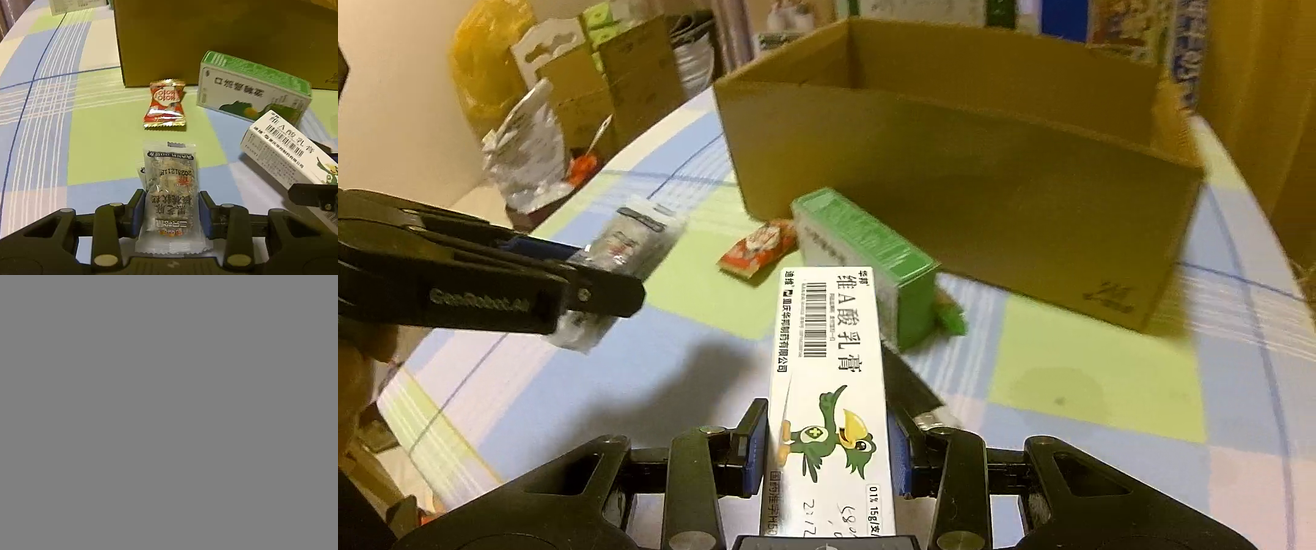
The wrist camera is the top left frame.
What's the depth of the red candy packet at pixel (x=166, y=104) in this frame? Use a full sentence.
From where the picture was taken, the red candy packet at pixel (x=166, y=104) is about 231 millimeters away.

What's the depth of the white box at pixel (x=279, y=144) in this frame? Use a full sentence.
From where the picture was taken, the white box at pixel (x=279, y=144) is about 166 millimeters away.

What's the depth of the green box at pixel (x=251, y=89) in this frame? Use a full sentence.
From where the picture was taken, the green box at pixel (x=251, y=89) is about 210 millimeters away.

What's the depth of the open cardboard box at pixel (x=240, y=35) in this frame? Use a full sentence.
From where the picture was taken, the open cardboard box at pixel (x=240, y=35) is about 215 millimeters away.

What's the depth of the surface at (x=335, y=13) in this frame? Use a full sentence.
From where the picture was taken, the surface at (x=335, y=13) is about 180 millimeters away.

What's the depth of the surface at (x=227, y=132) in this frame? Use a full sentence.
From where the picture was taken, the surface at (x=227, y=132) is about 230 millimeters away.

